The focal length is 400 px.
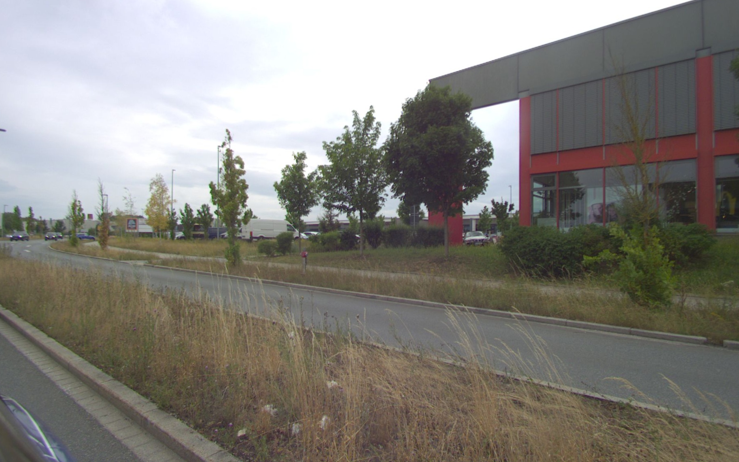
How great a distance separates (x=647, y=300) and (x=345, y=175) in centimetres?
1543

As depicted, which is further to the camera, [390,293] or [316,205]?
[316,205]

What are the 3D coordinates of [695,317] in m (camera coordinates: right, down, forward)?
(6.57, 1.70, 8.33)

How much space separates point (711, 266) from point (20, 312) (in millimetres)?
18217

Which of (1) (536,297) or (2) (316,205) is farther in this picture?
(2) (316,205)

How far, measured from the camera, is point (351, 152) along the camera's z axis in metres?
20.4

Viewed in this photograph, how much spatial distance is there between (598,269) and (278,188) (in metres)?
17.8

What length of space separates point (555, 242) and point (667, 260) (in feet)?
20.2

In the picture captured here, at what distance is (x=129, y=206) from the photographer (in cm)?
4917

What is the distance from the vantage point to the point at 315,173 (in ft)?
84.9

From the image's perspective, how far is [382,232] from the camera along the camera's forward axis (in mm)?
27692

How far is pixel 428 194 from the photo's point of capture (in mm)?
18181

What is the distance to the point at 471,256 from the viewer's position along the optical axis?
19.0 m

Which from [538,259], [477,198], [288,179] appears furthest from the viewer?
[288,179]

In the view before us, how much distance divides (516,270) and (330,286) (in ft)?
26.0

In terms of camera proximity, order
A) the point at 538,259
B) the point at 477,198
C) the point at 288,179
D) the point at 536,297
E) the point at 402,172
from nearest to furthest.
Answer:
the point at 536,297 < the point at 538,259 < the point at 477,198 < the point at 402,172 < the point at 288,179

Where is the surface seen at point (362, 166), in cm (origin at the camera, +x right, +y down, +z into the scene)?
(-40, -339, 2180)

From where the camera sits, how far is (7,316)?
21.4ft

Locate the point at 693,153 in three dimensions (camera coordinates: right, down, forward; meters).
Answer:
(14.67, -3.40, 18.70)

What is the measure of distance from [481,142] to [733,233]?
11432 mm

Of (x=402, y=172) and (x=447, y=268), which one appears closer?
(x=447, y=268)

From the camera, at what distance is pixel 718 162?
18134mm

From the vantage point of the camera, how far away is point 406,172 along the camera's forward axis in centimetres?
1805
